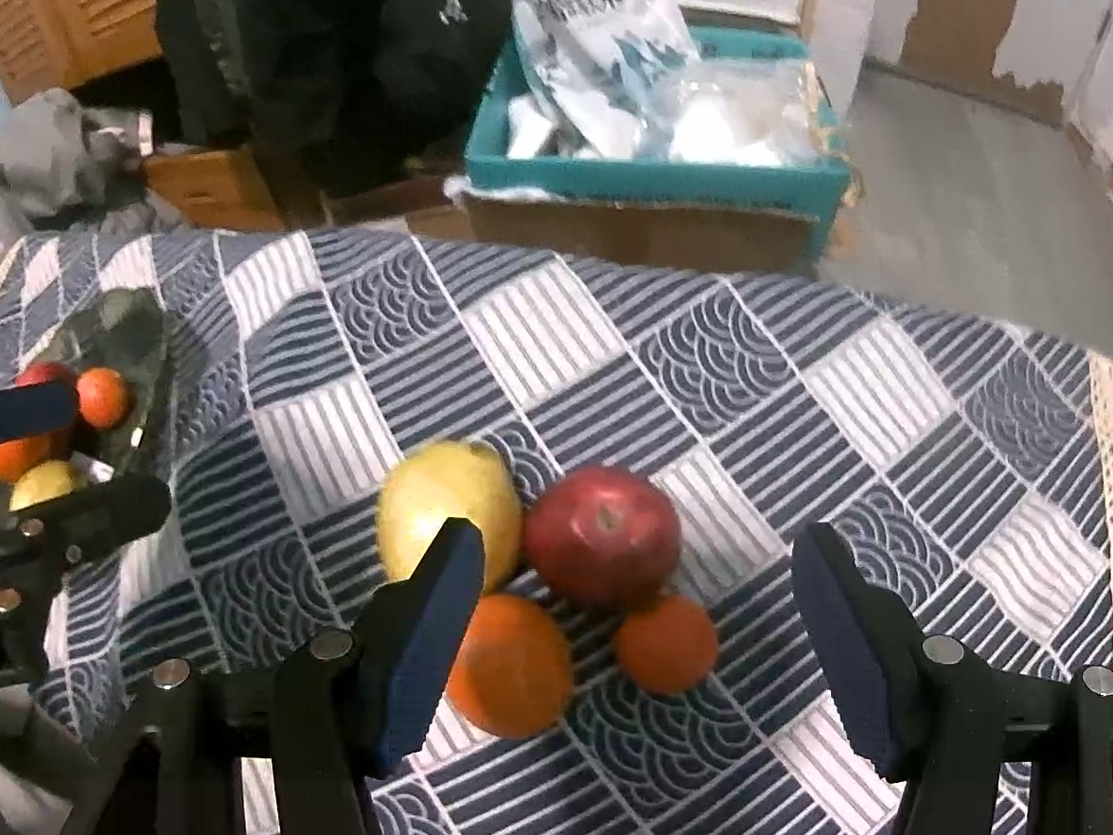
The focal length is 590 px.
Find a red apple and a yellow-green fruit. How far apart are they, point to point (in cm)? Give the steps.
Red apple: pixel (600, 535), depth ≈ 24.3 cm
Yellow-green fruit: pixel (442, 480), depth ≈ 24.4 cm
Difference in the image plane ≈ 7.3 cm
Depth difference = 24.4 - 24.3 = 0.1 cm
Distance = √(difference in the image plane² + depth difference²) = √(7.3² + 0.1²) = 7.3 cm
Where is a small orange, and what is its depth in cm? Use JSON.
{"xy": [510, 676], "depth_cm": 20.7}
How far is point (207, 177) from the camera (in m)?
0.76
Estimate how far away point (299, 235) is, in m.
0.38
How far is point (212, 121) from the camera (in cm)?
55.4
